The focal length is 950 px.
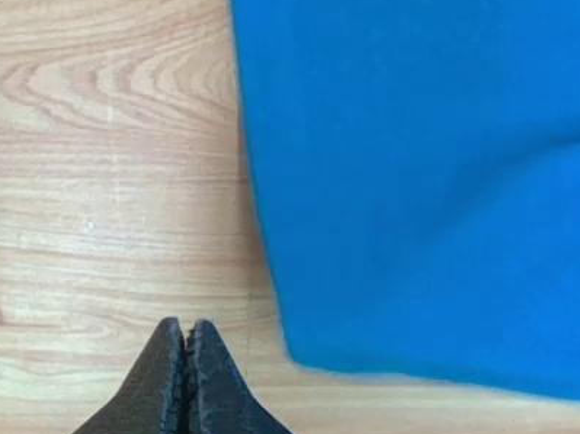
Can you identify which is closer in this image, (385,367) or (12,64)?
(12,64)

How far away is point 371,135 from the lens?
0.320 m

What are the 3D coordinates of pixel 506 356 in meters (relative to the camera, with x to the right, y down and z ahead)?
(0.074, 0.048, 0.335)

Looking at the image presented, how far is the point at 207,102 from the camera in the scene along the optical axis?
12.41 inches

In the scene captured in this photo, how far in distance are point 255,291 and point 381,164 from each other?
6.1 cm

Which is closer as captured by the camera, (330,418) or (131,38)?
(131,38)

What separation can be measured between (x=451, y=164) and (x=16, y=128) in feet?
0.480

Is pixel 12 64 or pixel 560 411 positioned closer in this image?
pixel 12 64

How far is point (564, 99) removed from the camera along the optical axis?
32.3cm

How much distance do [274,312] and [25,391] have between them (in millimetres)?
92

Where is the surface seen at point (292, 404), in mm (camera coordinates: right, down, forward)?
(0, 66, 335)

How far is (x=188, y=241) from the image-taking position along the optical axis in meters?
0.322

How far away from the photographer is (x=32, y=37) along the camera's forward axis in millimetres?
307

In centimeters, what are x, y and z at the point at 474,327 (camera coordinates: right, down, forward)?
(6.2, 3.8, 33.2)

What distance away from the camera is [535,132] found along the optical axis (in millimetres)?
323

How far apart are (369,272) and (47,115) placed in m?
0.122

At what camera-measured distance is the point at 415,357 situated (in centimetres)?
33.3

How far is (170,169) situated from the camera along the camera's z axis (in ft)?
1.042

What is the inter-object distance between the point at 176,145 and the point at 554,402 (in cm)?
16.0

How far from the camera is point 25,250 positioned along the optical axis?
0.318 metres

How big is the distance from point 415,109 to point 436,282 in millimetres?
59
